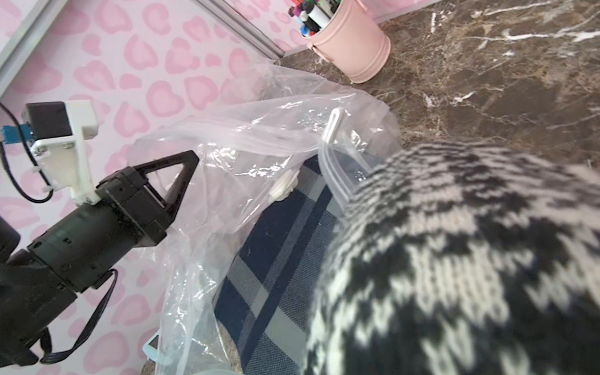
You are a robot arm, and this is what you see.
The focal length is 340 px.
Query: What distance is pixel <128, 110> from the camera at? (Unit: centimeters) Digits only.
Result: 74.7
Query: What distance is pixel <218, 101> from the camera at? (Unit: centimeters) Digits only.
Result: 83.5
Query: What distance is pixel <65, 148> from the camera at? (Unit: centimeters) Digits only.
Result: 33.6
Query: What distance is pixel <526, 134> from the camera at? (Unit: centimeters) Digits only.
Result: 30.6
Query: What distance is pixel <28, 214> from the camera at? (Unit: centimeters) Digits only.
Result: 68.8
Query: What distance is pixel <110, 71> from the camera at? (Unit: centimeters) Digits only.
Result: 72.2
